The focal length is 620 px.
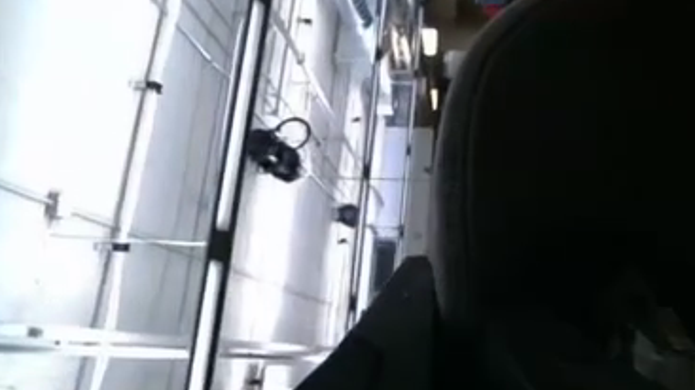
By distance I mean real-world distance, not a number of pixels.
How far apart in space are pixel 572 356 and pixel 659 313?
0.128 feet

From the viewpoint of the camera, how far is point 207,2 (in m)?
4.07

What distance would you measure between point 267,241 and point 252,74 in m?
2.40

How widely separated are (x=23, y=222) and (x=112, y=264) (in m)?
0.64

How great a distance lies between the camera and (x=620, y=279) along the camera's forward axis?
98mm

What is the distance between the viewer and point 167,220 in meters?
3.85

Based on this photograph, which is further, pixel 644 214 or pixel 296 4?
pixel 296 4

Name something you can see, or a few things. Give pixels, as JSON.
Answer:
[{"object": "dark dome", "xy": [610, 122]}]

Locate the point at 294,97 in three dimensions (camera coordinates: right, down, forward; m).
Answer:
(-0.454, -0.861, 5.429)

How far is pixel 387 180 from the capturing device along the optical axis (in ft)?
19.71

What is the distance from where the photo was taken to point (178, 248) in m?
3.95

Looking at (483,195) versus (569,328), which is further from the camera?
(483,195)

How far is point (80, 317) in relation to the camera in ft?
10.40

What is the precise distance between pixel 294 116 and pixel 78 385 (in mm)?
2878

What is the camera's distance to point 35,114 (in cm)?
280.0

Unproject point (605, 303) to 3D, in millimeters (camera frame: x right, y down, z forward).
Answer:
(42, 18, 98)

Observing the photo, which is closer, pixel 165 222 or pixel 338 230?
pixel 165 222

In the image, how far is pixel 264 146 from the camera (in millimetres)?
5018
